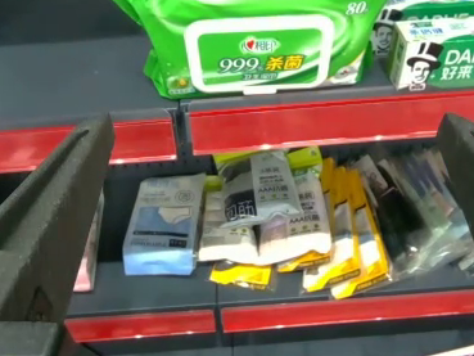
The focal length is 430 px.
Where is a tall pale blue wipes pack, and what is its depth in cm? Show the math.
Pixel: (161, 234)
Opposite edges: (157, 273), (168, 178)
Size in pixels = sqrt((168 - 157)^2 + (273 - 178)^2) = 96 px
Actual size: about 17.4 cm
Distance from the camera = focal length * actual size / size in pixels = 430 * 17.4 / 96 = 77.9 cm
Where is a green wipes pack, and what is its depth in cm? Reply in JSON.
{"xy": [258, 28], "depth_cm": 32.4}
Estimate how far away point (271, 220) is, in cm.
70.1
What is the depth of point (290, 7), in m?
0.317
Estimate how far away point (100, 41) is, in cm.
48.5
